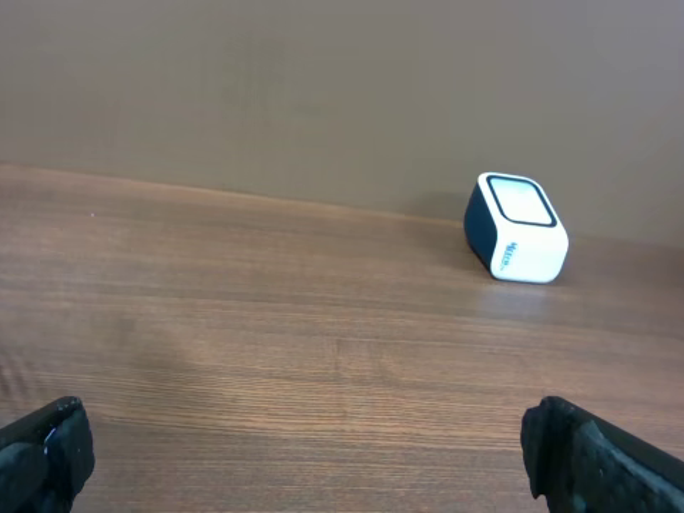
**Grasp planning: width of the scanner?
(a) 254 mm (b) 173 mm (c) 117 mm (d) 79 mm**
(c)

